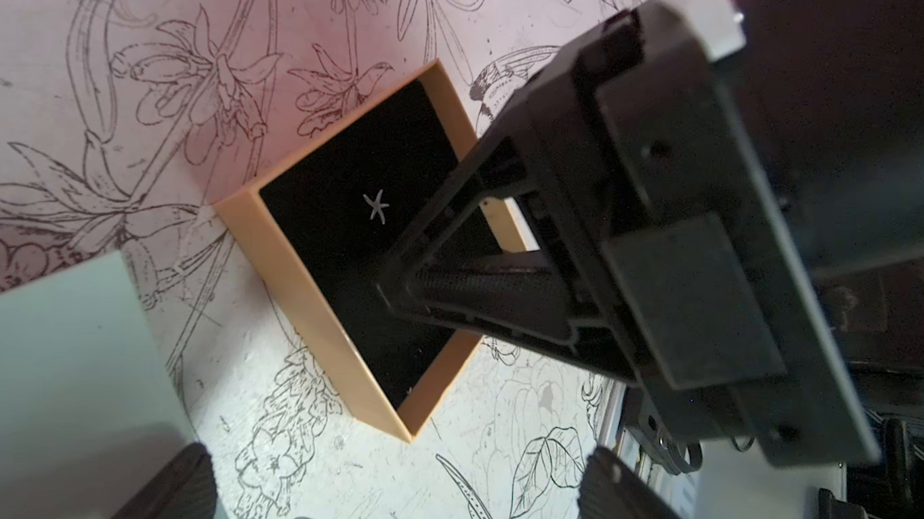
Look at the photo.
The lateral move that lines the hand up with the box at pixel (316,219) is 2.6 cm to the left.
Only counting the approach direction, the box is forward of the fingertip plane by 6.5 cm.
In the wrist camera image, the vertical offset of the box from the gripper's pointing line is 2.2 cm up.
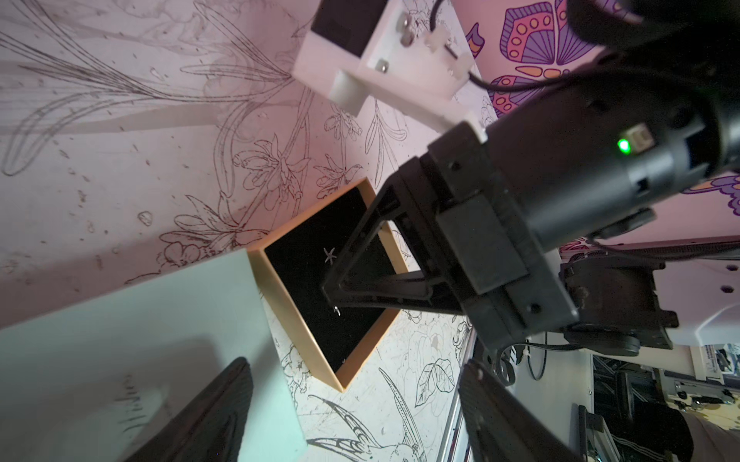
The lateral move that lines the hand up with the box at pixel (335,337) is 1.4 cm to the left.
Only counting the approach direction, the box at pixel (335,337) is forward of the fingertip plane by 5.3 cm.
